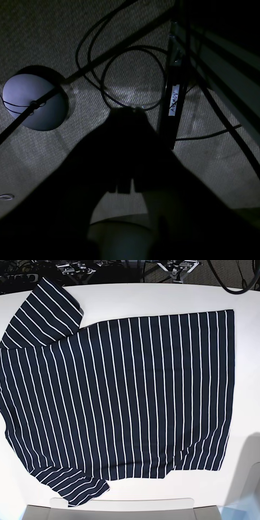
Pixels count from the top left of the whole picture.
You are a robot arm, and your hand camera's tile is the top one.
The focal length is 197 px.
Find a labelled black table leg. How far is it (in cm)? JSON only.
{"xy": [173, 101], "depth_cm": 60.7}
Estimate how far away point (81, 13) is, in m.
0.572
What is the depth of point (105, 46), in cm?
61.9
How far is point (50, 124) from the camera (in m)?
0.773
